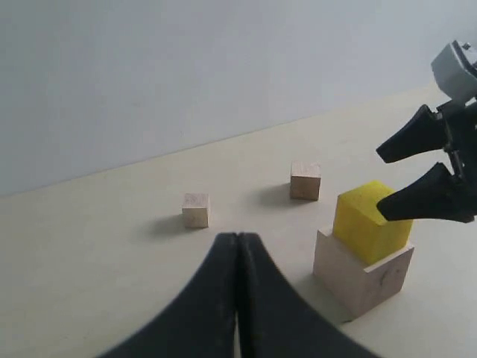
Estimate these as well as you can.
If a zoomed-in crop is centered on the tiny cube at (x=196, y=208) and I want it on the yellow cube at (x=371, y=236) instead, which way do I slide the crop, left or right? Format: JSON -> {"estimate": "right"}
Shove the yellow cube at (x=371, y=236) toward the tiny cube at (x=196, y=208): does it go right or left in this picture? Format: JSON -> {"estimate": "left"}
